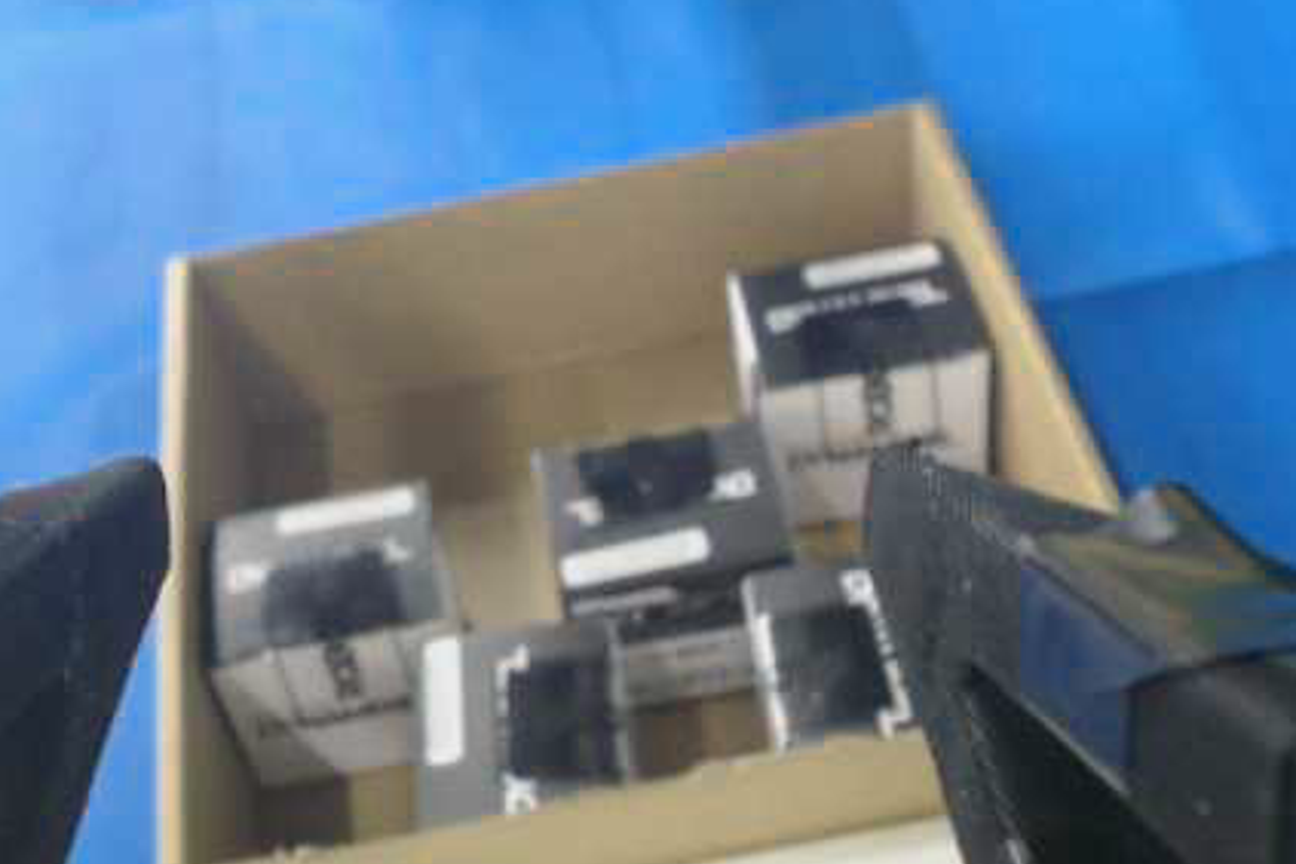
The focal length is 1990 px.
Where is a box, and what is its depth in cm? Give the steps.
Location: (660, 522)
Edge pixels: (652, 439), (692, 696)
Size in the image = √((692 - 652)² + (696 - 439)²) = 260 px
Actual size ≈ 6.5 cm
Distance from the camera = focal length × actual size / size in the image = 1990 × 6.5 / 260 = 49.8 cm
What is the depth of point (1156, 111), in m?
0.64
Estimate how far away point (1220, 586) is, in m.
0.11
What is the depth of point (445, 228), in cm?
55.9
